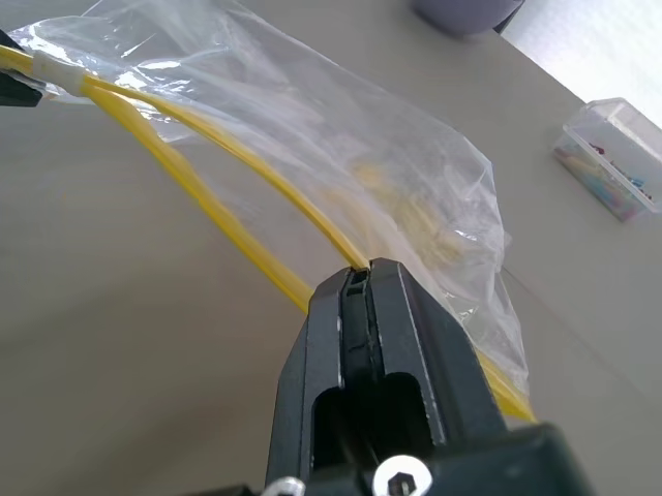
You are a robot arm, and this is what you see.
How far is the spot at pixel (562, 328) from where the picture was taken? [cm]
26.4 cm
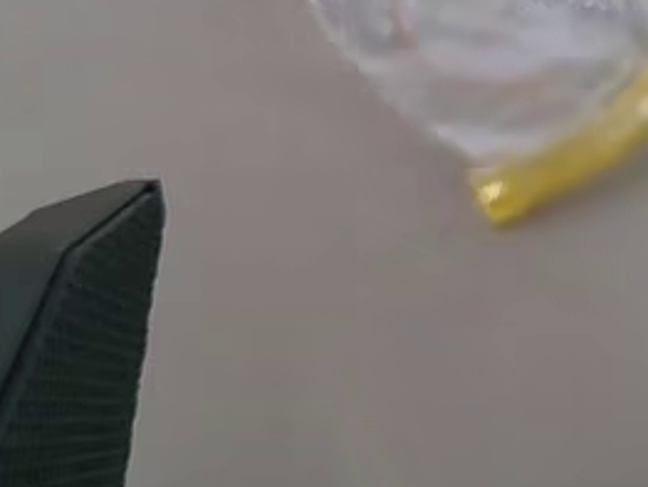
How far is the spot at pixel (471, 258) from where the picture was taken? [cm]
20.0 cm
